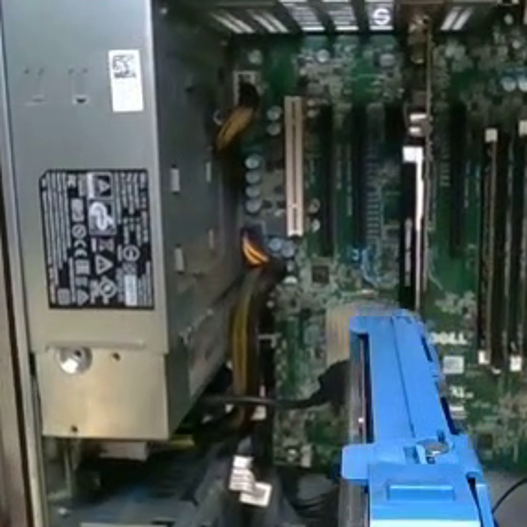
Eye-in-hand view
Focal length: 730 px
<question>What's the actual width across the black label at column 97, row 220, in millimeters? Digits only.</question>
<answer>49</answer>
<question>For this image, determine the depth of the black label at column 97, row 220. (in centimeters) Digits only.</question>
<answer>33</answer>
